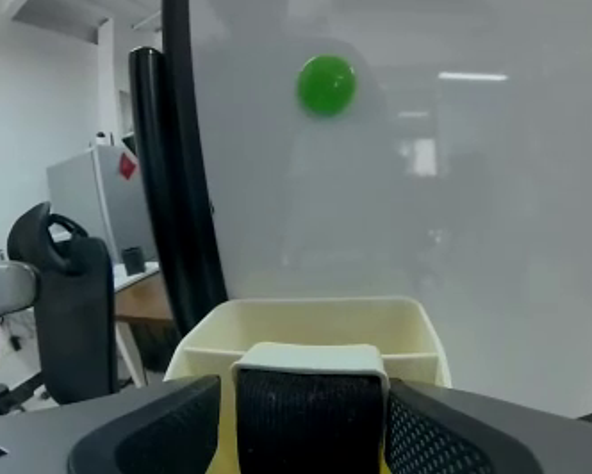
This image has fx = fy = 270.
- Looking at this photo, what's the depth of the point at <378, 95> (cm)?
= 12.7
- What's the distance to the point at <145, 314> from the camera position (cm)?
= 78.8
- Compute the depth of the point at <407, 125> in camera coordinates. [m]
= 0.126
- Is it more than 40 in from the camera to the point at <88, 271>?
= no
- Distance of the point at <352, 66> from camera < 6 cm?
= no
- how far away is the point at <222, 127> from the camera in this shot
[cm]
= 14.7
